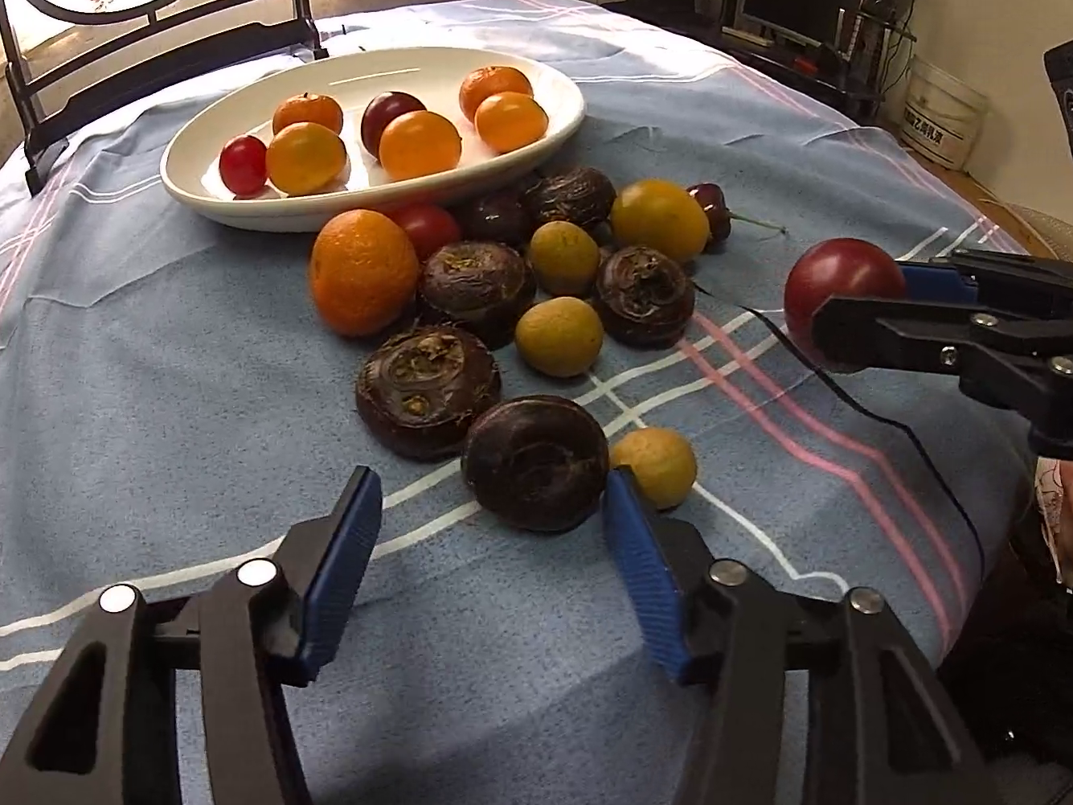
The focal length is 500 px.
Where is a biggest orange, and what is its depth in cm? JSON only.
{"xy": [365, 268], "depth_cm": 15.3}
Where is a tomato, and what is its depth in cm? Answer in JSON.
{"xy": [244, 155], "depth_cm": 22.1}
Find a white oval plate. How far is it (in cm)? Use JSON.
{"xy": [432, 75], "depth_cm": 33.9}
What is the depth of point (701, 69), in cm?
40.9
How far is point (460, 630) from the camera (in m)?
0.106
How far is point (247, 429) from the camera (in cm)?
14.8
